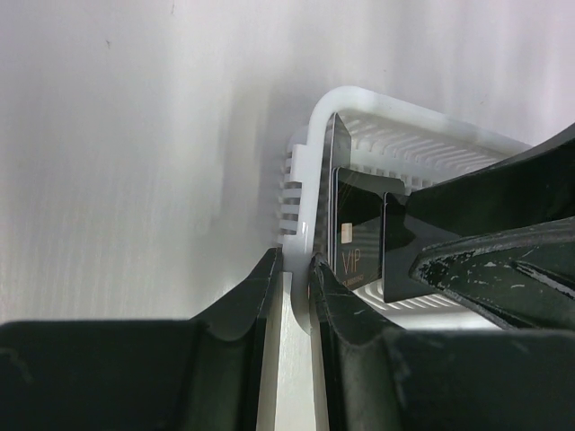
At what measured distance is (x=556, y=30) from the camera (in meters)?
0.29

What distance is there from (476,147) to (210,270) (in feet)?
0.51

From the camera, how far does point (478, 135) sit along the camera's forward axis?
183 mm

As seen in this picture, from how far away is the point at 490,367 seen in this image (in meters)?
0.03

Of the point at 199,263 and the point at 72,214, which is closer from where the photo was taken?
the point at 72,214

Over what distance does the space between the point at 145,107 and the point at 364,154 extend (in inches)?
4.53

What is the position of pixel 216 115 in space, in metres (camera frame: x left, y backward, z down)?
(0.034, -0.158, -0.046)

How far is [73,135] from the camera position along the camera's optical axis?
0.434 ft

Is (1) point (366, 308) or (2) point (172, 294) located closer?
(1) point (366, 308)

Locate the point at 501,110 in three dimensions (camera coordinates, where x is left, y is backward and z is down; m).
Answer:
(-0.158, -0.261, -0.079)

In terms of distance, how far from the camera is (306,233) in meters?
0.14

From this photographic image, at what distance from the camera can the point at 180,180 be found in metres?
0.15

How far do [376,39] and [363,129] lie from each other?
6.7cm

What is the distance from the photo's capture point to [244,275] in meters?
0.17

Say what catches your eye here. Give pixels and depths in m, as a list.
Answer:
- white slotted basket (395,135): 0.177 m

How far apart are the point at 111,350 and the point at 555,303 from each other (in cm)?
14.0

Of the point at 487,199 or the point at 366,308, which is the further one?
the point at 487,199

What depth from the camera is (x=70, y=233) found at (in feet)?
0.44
